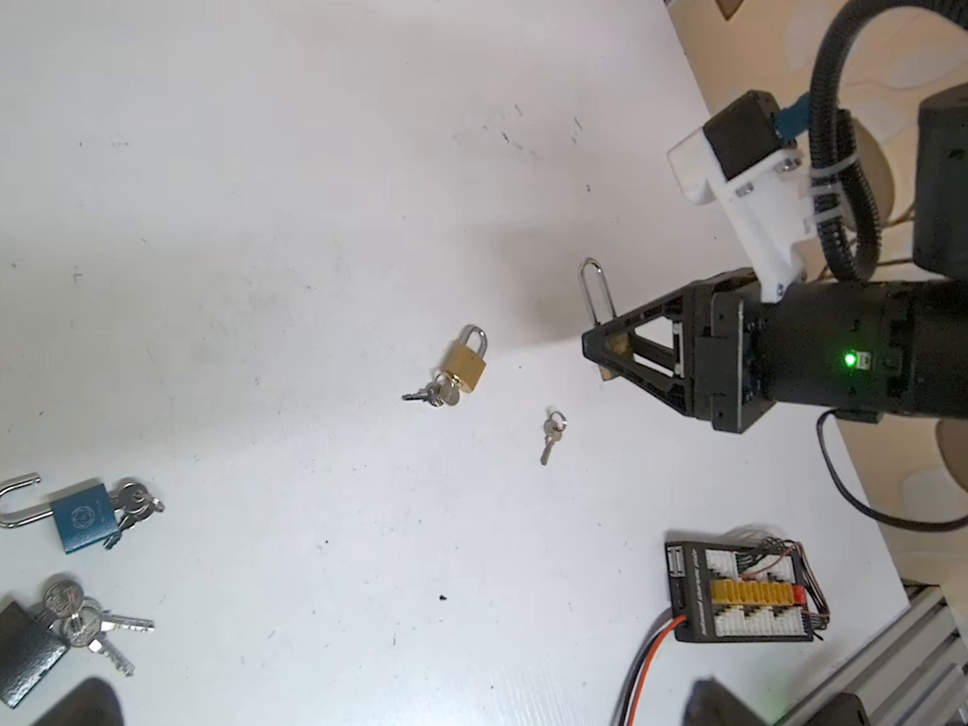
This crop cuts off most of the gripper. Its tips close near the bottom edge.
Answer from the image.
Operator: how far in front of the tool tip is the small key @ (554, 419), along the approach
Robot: 30.4 centimeters
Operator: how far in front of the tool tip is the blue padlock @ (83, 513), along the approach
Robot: 15.6 centimeters
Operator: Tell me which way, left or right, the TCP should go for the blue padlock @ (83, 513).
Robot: left
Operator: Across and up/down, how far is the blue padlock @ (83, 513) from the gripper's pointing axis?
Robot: left: 15.1 centimeters, down: 8.1 centimeters
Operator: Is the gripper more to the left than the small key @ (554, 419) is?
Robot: yes
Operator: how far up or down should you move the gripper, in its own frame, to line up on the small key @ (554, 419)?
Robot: down: 11.8 centimeters
